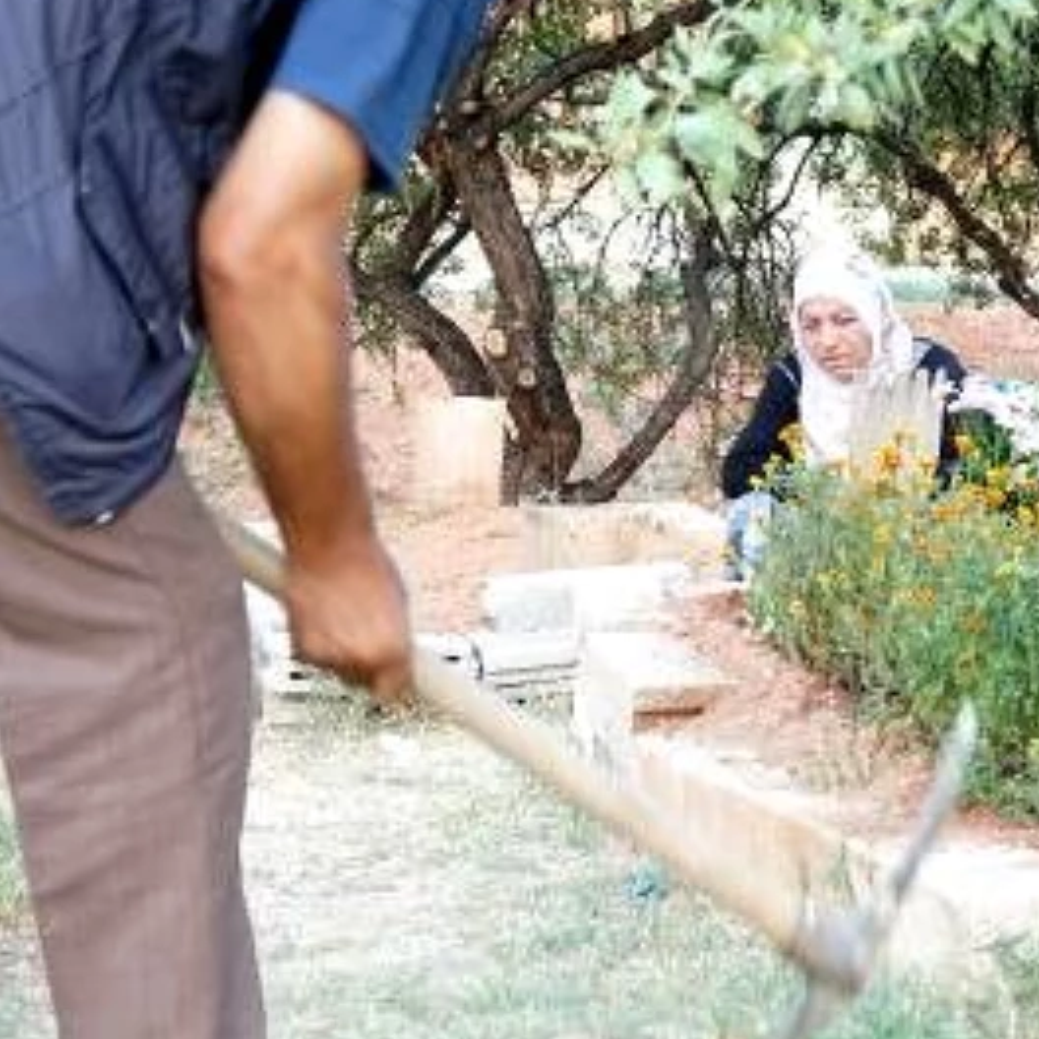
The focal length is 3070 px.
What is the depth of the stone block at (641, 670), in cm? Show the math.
Endpoints: (575, 677), (725, 677)
Actual size ≈ 33.2 cm
Size in the image = 725 - 575 = 150 px
Depth = focal length * actual size / size in the image = 3070 * 33.2 / 150 = 679.5 cm
